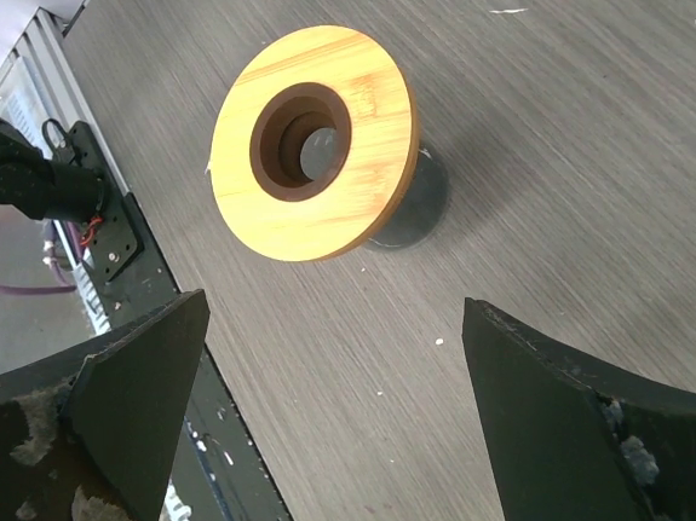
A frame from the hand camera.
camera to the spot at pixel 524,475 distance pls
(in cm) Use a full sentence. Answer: Relative to the camera, the spot at pixel 524,475 sits at a depth of 10.2 cm.
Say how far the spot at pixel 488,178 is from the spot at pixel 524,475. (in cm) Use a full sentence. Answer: The direct distance between the spot at pixel 488,178 and the spot at pixel 524,475 works out to 25.8 cm.
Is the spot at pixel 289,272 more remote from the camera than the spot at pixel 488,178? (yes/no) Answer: yes
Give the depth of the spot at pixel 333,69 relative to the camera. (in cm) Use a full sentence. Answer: From where the picture was taken, the spot at pixel 333,69 is about 22.8 cm away.
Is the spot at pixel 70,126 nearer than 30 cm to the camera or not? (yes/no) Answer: no
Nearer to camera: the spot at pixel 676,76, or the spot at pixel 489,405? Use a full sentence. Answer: Of the spot at pixel 676,76 and the spot at pixel 489,405, the one in front from the camera's view is the spot at pixel 489,405.
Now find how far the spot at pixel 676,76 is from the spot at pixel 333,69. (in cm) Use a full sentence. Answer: A straight line from the spot at pixel 333,69 to the spot at pixel 676,76 would be 21.1 cm long.
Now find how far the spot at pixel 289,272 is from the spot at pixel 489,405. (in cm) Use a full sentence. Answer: The actual distance between the spot at pixel 489,405 and the spot at pixel 289,272 is close to 29.4 cm.
